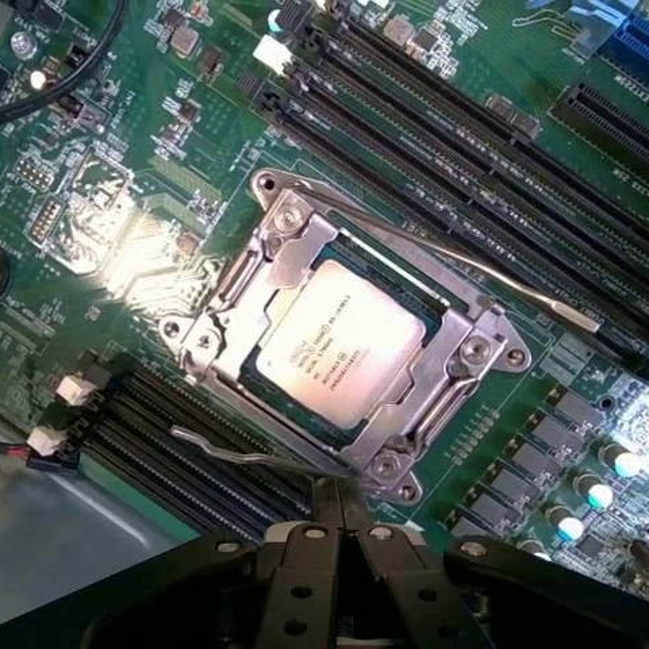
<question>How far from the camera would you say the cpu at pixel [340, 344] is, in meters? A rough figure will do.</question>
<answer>0.16</answer>
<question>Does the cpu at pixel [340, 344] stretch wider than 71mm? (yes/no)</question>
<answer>no</answer>
